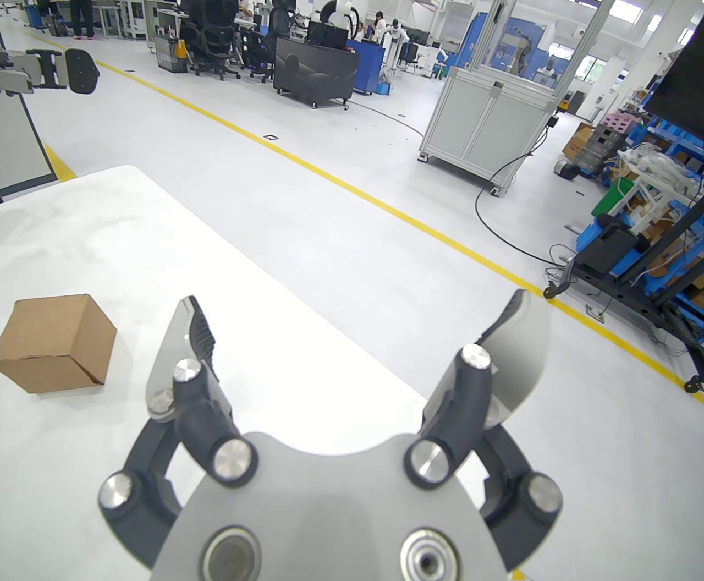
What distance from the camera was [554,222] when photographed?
2.47 metres

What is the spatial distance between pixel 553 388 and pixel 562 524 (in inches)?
21.28

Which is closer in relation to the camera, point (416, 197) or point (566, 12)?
point (416, 197)

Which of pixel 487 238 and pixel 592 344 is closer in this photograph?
pixel 592 344

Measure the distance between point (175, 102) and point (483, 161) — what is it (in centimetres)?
284.1

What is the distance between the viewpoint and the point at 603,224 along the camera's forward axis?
6.729 feet

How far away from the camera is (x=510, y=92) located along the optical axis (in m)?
2.11

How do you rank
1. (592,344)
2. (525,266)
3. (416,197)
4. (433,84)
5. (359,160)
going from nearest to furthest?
(592,344) < (525,266) < (416,197) < (359,160) < (433,84)

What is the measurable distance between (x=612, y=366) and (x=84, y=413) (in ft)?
6.79

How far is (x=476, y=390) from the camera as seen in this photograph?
0.233 ft

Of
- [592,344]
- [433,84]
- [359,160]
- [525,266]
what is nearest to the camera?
[592,344]

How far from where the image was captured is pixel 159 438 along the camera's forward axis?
73mm

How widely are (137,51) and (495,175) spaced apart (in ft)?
13.10

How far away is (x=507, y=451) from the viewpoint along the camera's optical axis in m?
0.07

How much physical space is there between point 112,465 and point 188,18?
11.243 ft

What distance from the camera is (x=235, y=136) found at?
2184 millimetres

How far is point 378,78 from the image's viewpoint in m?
4.14

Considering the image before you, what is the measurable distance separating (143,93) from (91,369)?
280.6cm

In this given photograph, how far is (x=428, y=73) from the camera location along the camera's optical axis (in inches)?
226.41

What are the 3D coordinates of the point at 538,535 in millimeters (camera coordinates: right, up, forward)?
(46, -61, 55)

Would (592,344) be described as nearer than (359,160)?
Yes

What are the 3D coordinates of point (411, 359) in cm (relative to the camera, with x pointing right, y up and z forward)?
(27.7, -34.6, 111.7)

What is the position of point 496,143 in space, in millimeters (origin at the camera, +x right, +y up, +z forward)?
(1385, 1239, 2343)
